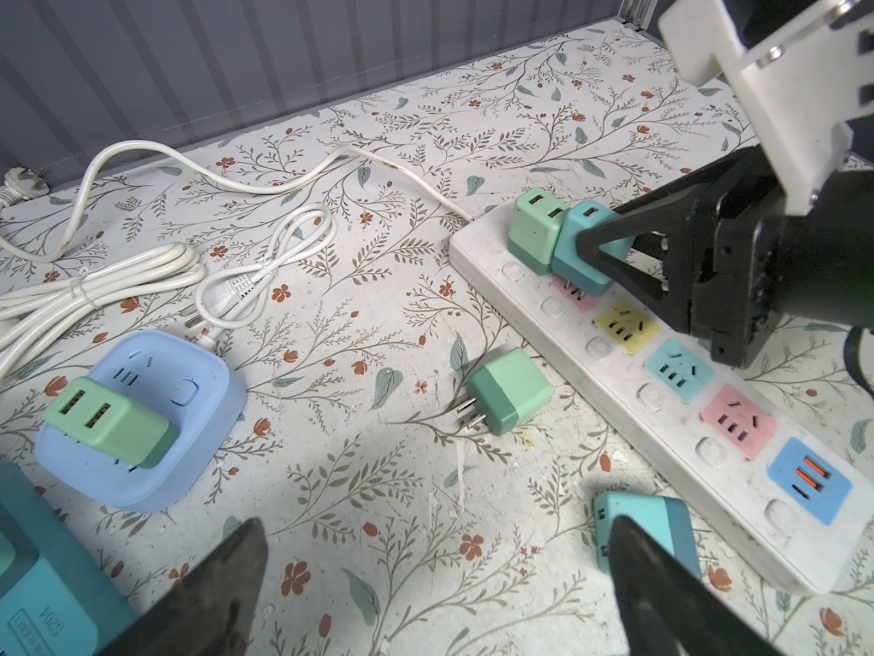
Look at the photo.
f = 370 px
Reading the objects left to right like words in a sentence, does the green plug located at (95, 415) come before or after the teal cube plug located at (539, 208)?
A: before B: after
-> A
Pulling the white power strip to centre it in the picture: is the leading edge its left or right side?
A: left B: right
-> A
Would you be wrong to say the white power strip is in neither the centre nor the left of the picture?
A: no B: yes
-> A
Would the green plug located at (95, 415) appear on the left or right if this photo were shown unmirrored?
A: left B: right
-> A
Sweeping your gaze down the frame from its upper edge, which would you notice first, the green plug located at (95, 415) or the white power strip?
A: the green plug B: the white power strip
-> A
